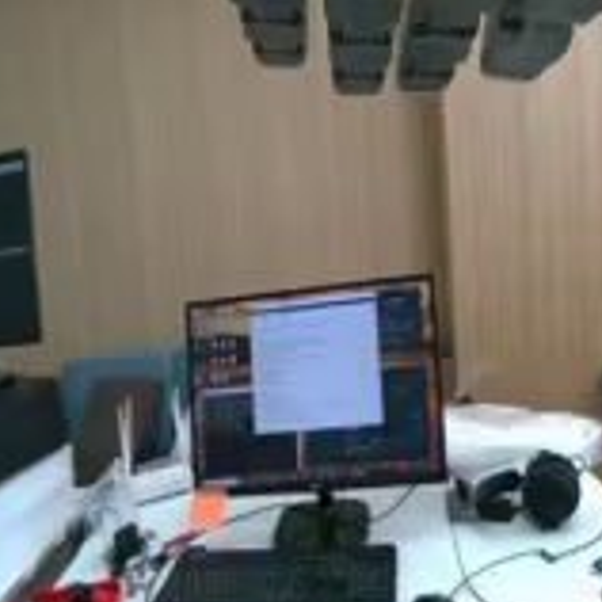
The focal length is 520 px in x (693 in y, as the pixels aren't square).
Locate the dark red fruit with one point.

No dark red fruit in this image.

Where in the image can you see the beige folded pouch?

Not visible.

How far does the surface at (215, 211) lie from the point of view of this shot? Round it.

About 2.7 m.

